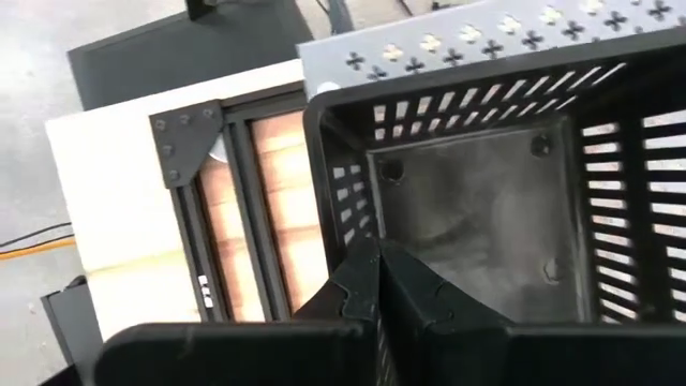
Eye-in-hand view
Given 12 cm, is the black slotted basket located at (483, 183) nearer the camera than that? Answer in JSON. Answer: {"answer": false}
What's the depth of the spot at (521, 139) in this frame? Give it in cm. Answer in JSON. Answer: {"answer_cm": 20.7}
I'd like to know the distance between the black slotted basket located at (483, 183) and the spot at (107, 42). Give it in cm. Answer in JSON. Answer: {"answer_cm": 75.9}
Tell me the depth offset from the spot at (108, 248) to the spot at (74, 50). Give it in cm. Answer in JSON. Answer: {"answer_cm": 35.3}
how far behind the spot at (637, 276), depth-wise, is the spot at (300, 252)? Give it in cm. Answer in JSON. Answer: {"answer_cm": 12.1}
Looking at this photo, what's the depth of the spot at (619, 140)? Give it in cm. Answer in JSON. Answer: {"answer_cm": 17.3}
Distance of the spot at (107, 42) from the lens? Give it in cm. Answer in JSON. Answer: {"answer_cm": 65.9}
If you stretched a string from the spot at (300, 252) straight to the spot at (637, 276), how long would it be? Give it in cm. Answer in JSON. Answer: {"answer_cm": 22.3}
